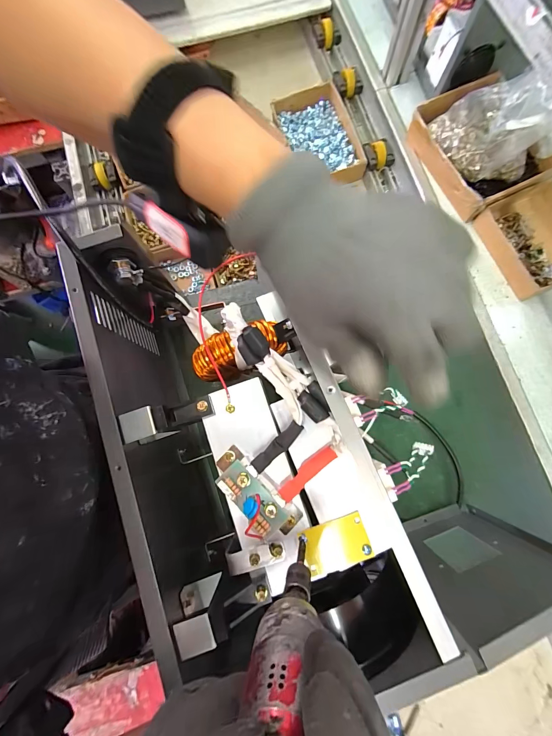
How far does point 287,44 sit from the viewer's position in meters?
0.699

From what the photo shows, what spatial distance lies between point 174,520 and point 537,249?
0.724 metres

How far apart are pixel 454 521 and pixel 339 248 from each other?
45.9cm

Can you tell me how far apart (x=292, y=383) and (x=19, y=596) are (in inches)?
8.28

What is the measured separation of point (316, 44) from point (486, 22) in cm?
40.2

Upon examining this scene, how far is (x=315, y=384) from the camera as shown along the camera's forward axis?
0.253 metres

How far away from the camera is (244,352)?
263 millimetres

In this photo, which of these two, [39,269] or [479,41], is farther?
[39,269]

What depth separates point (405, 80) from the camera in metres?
0.606

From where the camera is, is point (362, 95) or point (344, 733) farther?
point (362, 95)

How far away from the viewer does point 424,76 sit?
0.594m

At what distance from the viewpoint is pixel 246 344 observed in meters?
0.261

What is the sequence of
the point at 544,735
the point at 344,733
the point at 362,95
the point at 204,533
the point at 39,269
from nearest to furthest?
the point at 344,733
the point at 204,533
the point at 544,735
the point at 362,95
the point at 39,269

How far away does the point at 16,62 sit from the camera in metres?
0.151

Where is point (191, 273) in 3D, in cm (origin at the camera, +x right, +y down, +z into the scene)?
(-17.3, -19.2, 61.5)

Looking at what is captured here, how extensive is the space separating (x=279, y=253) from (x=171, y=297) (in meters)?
0.283

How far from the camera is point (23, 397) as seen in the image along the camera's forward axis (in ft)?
0.641

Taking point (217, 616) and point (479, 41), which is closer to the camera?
point (217, 616)

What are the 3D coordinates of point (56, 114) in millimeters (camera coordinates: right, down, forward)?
(-119, -137, 164)

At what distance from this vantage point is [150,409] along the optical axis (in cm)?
26.1

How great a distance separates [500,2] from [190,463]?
0.659 meters

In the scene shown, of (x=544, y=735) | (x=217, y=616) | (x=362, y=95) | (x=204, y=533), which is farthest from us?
(x=362, y=95)

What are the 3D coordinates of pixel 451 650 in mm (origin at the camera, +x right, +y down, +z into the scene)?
(128, 208, 215)
